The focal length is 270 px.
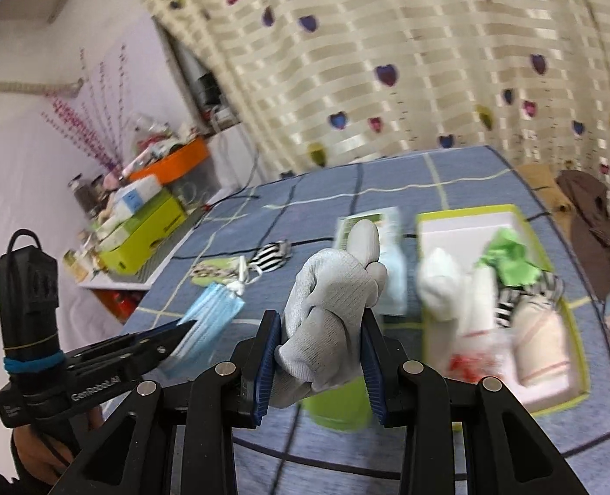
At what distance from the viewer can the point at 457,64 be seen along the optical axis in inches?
18.44

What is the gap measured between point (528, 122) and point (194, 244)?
0.961 metres

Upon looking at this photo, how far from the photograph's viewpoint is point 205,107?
31.06 inches

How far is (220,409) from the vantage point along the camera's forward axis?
0.201 ft

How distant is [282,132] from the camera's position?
69.8 centimetres

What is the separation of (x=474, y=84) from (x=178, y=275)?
0.849 meters

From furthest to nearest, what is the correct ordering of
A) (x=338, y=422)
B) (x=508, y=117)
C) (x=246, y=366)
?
(x=508, y=117) > (x=338, y=422) > (x=246, y=366)

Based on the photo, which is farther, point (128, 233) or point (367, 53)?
point (128, 233)

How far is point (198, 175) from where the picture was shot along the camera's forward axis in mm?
861

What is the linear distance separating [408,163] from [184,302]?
554mm

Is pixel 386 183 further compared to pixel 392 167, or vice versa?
pixel 392 167

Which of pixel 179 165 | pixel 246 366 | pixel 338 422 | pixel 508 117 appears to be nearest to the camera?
pixel 246 366

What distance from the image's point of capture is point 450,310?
0.712ft

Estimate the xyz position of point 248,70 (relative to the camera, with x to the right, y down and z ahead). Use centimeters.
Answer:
(-15.9, -48.4, 60.4)

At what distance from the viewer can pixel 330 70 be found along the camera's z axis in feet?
1.824

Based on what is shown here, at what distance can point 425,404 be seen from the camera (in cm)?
5.9

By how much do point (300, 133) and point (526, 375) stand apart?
707 millimetres

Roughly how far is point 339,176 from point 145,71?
0.827m

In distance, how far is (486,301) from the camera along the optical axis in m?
0.213

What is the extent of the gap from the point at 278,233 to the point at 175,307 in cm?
24.3

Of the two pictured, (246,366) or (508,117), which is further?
(508,117)

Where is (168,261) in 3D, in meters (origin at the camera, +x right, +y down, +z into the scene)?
(-0.357, 0.036, 0.637)

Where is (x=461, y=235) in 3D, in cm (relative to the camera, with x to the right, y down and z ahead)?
(22.0, -1.7, 33.3)
